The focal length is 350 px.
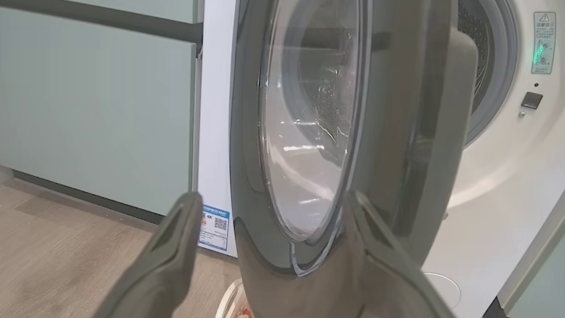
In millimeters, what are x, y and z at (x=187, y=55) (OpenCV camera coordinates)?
(-159, -172, 594)

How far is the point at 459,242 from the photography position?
607mm

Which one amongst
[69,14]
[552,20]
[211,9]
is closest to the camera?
[552,20]

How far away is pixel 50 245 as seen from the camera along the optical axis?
2.598 feet

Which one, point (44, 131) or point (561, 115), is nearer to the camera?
point (561, 115)

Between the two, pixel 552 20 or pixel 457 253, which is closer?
pixel 552 20

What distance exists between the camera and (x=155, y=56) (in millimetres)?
610

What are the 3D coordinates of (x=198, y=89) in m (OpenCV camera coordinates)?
(-0.146, -0.120, 0.621)

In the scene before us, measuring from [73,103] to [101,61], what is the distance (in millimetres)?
130

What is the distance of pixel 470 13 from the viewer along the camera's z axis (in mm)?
460

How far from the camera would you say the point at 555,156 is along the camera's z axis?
0.50 metres

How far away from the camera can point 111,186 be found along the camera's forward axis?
78.9cm

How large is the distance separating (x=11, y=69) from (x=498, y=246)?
38.86 inches

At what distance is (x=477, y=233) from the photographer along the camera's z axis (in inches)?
23.22

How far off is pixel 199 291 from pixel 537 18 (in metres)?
0.73

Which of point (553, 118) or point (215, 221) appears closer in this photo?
point (553, 118)

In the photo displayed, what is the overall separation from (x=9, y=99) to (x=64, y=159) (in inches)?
6.71

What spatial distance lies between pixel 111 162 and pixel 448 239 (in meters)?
0.68

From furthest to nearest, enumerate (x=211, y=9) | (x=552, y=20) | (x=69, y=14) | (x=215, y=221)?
(x=215, y=221) → (x=69, y=14) → (x=211, y=9) → (x=552, y=20)

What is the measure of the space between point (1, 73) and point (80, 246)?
40.9cm

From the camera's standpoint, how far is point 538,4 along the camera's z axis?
0.44m

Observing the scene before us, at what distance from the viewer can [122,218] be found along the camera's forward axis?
0.90 meters

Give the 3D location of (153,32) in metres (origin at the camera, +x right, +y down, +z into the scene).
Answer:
(-0.217, -0.212, 0.594)
